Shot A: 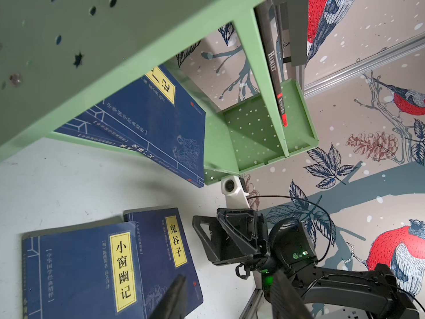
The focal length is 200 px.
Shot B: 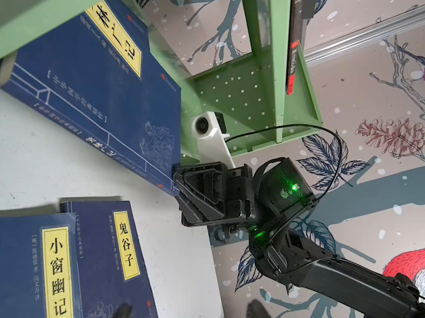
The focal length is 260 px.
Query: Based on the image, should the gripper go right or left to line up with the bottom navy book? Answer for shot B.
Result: left
